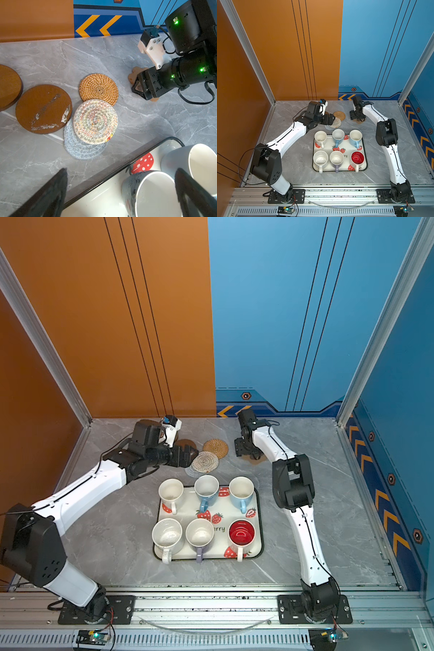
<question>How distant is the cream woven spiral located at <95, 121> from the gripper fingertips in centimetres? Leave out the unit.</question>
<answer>20.9</answer>
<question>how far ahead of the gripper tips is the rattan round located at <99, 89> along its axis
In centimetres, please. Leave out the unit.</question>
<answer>26.0</answer>
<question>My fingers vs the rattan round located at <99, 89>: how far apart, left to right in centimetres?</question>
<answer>5.9 left</answer>
